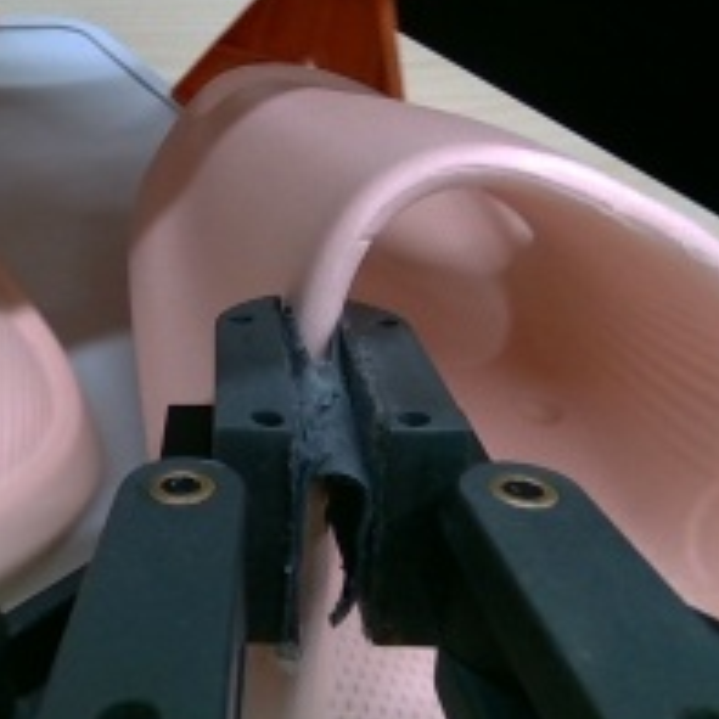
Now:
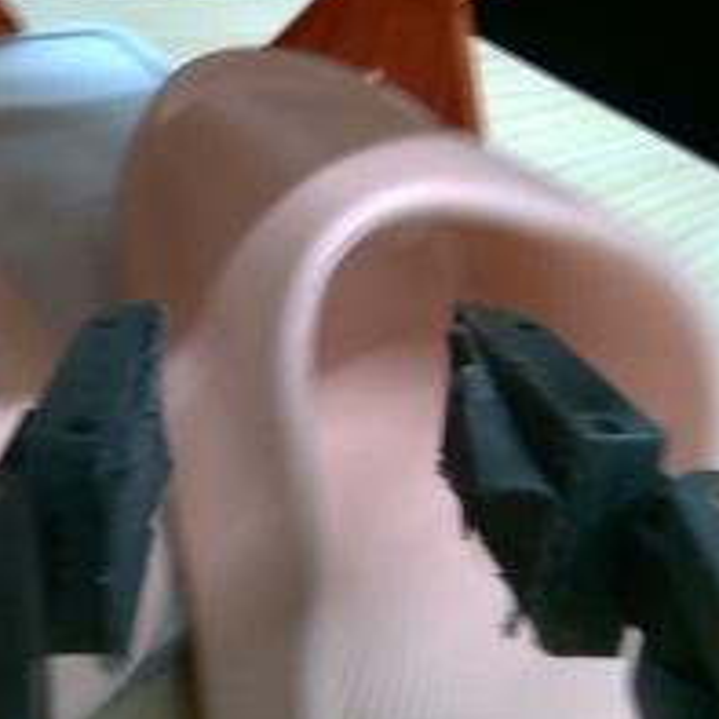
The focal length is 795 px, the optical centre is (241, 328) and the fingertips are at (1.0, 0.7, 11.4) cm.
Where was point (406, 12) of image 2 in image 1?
[340, 2]
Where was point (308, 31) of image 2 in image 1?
[255, 23]
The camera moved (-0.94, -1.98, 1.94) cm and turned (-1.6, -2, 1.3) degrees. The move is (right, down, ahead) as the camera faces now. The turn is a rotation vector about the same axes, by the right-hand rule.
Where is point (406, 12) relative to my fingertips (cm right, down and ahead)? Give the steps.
Same point in image 1: (340, 2)
Lens distortion: small
Without the rotation = (340, 2) rotated by (1.6, 2, -1.3) degrees = (362, -28)
Shift in x = 362 - 406 = -44 px
Pixels from centre = 362 - 241 = 121 px
Depth = (focal length * move right - pixels from centre * move ahead) / shift = (795 * (-0.94) - 121 * 1.94) / (-44) = (-747.3 - 234.74) / (-44) = -982.04 / (-44) = 22.3 cm
Right of the camera = (x - centre x) * depth / focal length = (406 - 241) * 22.3 / 795 = 4.6 cm
Down from the camera = (y - centre y) * depth / focal length = (12 - 328) * 22.3 / 795 = -8.9 cm
Offset = (right, down, depth) - fingertips = (4.6, -8.9, 22.3) - (1.0, 0.7, 11.4) = (3.6, -9.6, 10.9) cm
Is that point where the fingertips would close? no
